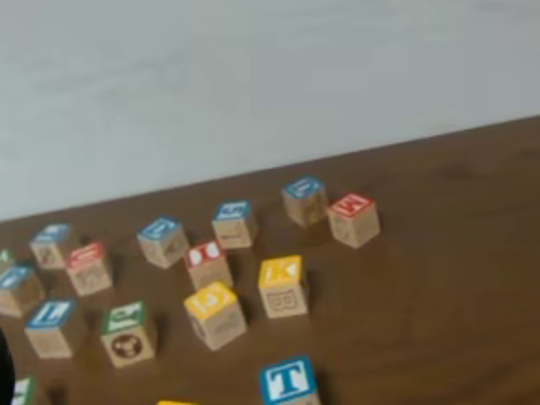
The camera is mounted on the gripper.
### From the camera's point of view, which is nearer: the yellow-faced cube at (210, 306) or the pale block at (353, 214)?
The yellow-faced cube.

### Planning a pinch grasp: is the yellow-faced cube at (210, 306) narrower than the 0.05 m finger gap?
Yes.

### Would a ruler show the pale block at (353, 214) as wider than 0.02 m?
Yes.

